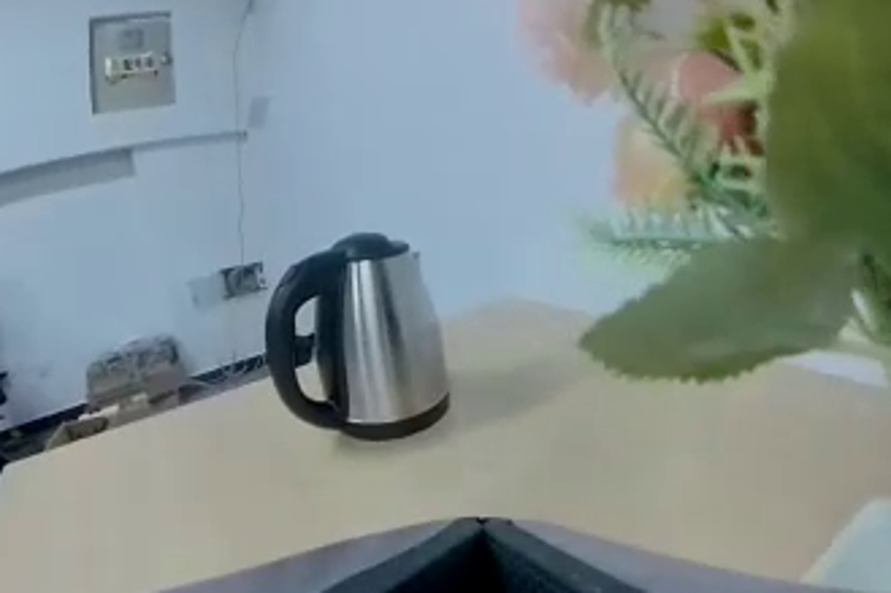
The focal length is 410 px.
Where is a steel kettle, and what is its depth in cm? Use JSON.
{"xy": [375, 328], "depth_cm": 42.2}
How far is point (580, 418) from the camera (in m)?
0.459
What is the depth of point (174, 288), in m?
2.038
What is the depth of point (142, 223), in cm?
184.4
